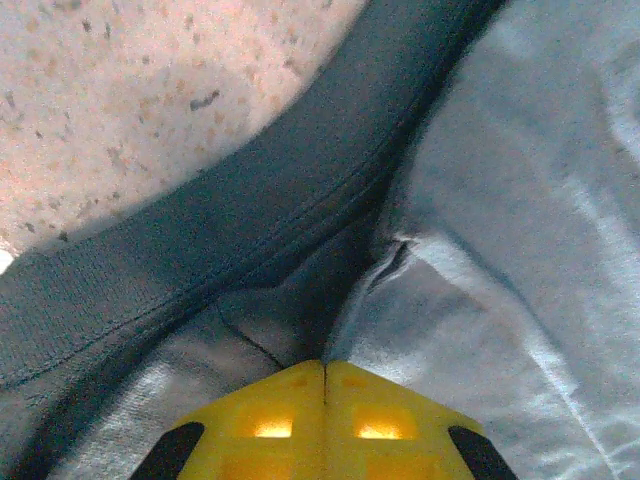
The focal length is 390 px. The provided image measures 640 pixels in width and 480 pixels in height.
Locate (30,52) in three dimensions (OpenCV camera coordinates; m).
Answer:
(-0.062, -0.040, 0.083)

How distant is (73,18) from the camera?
0.083 m

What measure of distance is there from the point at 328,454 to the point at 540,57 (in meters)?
0.127

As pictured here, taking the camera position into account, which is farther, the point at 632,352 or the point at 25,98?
the point at 632,352

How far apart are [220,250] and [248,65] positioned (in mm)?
47

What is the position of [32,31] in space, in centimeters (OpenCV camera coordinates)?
(-6.1, -4.4, 8.2)

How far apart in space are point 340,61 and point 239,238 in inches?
2.13

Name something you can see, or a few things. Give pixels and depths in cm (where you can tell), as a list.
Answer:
- t-shirt (519, 201): 12.7 cm
- ribbed collar band (250, 231)

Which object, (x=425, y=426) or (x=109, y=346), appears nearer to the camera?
(x=425, y=426)

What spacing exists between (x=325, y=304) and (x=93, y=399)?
0.064 m

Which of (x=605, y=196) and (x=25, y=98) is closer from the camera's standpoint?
(x=25, y=98)

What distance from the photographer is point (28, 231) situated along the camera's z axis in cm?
9.2

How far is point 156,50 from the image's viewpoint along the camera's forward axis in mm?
89

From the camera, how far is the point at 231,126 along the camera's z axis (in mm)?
99

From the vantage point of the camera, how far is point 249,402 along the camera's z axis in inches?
2.78

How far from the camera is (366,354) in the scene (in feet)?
0.376

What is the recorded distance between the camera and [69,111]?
8.8 cm

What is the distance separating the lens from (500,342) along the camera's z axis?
0.134 meters
